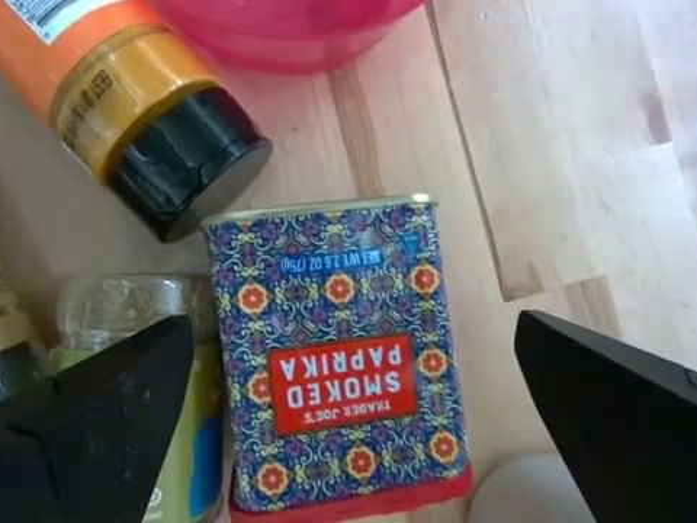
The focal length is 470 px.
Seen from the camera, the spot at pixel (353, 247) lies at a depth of 120 millimeters.
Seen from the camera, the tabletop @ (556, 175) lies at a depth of 184 millimeters.
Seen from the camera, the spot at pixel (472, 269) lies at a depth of 176 millimeters.
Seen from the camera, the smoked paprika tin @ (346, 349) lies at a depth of 119 millimeters.
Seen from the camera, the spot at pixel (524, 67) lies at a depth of 185 millimeters.
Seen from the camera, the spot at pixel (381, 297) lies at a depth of 121 millimeters.
